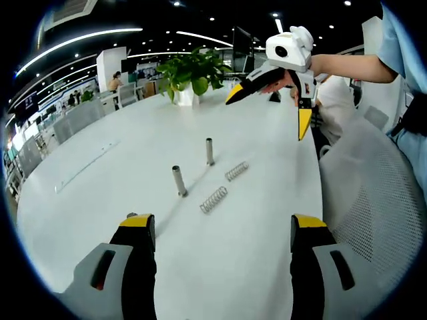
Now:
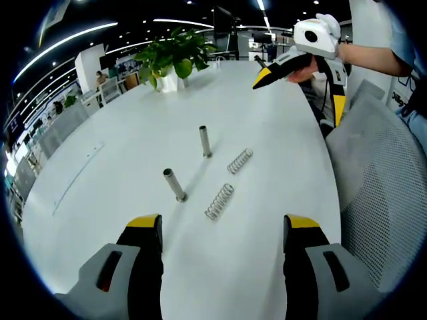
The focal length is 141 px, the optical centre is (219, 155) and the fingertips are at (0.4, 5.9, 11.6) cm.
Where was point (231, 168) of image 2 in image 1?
[228, 175]
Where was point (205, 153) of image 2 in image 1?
[209, 162]
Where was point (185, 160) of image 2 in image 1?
[190, 163]
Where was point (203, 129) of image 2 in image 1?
[209, 141]
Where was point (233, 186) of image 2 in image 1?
[228, 189]
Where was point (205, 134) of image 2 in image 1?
[210, 145]
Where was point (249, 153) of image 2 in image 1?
[246, 166]
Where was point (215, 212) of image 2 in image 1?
[209, 207]
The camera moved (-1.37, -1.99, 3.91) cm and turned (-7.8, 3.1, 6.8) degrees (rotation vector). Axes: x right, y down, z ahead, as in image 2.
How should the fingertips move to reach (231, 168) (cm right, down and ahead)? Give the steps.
Same point in image 1: (228, 175)
Lens distortion: small
Corrected for the turn = (228, 175) rotated by (7.8, -3.1, -6.8) degrees = (221, 155)
Shift in y = 155 - 168 = -13 px
Pixels from centre = 155 - 155 = 0 px
Depth = (focal length × move down - pixels from centre × move ahead) / shift = (141 × (-1.99) - 0 × 3.91) / (-13) = (-280.59 - 0) / (-13) = -280.59 / (-13) = 21.6 cm
Right of the camera = (x - centre x) × depth / focal length = (231 - 219) × 21.6 / 141 = 1.8 cm
Down from the camera = (y - centre y) × depth / focal length = (168 - 155) × 21.6 / 141 = 2.0 cm
From the fingertips = (right, down, depth) - fingertips = (1.8, 2.0, 21.6) - (0.4, 5.9, 11.6) = (1.4, -3.9, 10.0) cm
Would closing now pinch that exact spot? no
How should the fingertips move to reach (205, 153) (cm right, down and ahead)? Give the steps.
Same point in image 1: (209, 162)
Lens distortion: small
Corrected for the turn = (209, 162) rotated by (7.8, -3.1, -6.8) degrees = (201, 144)
Shift in y = 144 - 153 = -9 px, too small to triangulate
Depth by eye ≈ 24.4 cm
Right of the camera = (x - centre x) × depth / focal length = (205 - 219) × 24.4 / 141 = -2.4 cm
Down from the camera = (y - centre y) × depth / focal length = (153 - 155) × 24.4 / 141 = -0.3 cm
From the fingertips = (right, down, depth) - fingertips = (-2.4, -0.3, 24.4) - (0.4, 5.9, 11.6) = (-2.8, -6.2, 12.8) cm
Would closing now pinch that exact spot? no
